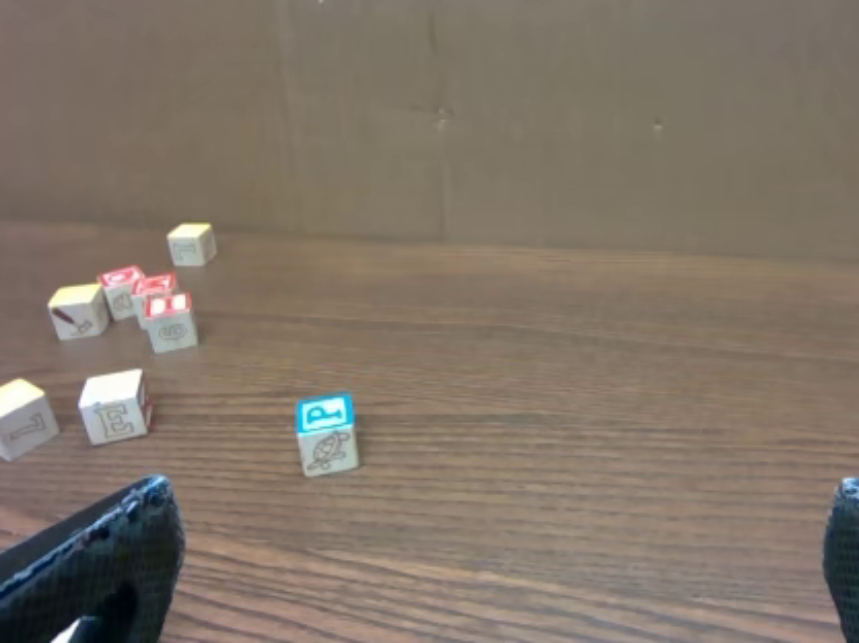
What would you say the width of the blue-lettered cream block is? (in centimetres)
2.8 cm.
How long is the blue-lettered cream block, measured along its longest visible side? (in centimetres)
4.3 cm.
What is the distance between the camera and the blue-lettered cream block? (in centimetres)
36.6 cm.
